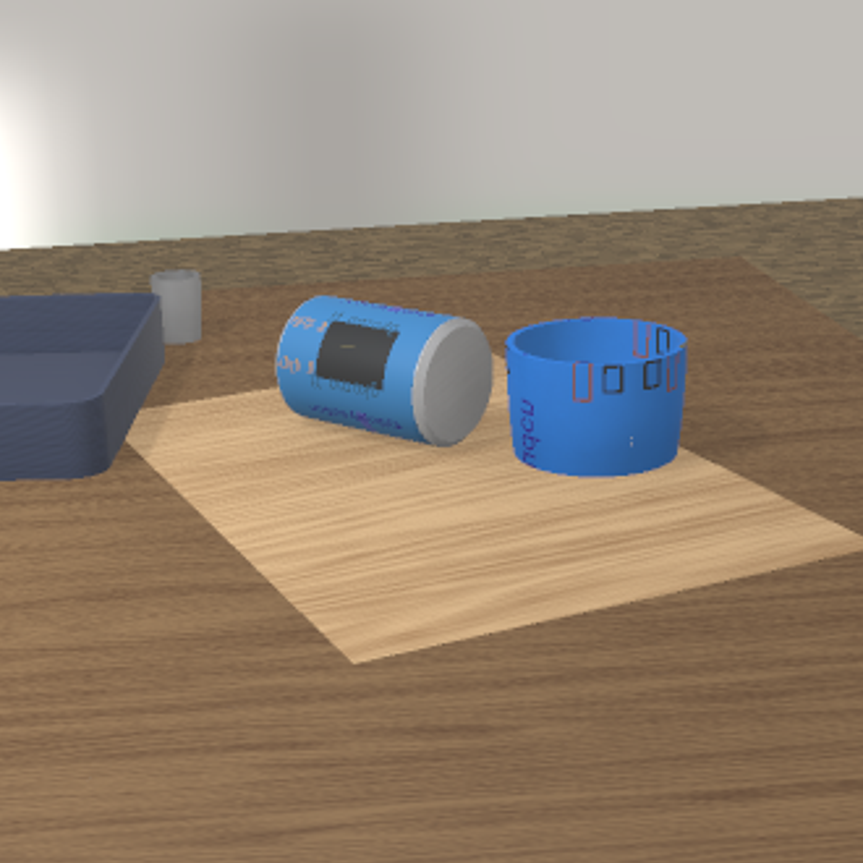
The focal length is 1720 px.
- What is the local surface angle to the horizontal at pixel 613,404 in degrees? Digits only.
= 88
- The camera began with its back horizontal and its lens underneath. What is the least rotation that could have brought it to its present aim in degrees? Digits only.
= 72
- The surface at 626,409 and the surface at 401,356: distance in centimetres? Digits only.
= 12.8
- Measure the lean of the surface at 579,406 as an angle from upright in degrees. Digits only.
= 2
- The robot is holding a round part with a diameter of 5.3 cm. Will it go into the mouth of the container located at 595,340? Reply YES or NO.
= YES
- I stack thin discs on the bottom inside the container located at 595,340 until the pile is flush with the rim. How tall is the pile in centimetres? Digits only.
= 5.7
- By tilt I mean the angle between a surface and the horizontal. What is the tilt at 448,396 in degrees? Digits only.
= 90
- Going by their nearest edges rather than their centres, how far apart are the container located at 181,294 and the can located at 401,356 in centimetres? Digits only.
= 19.1
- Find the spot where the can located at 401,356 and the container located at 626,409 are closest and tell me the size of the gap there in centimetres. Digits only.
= 1.8
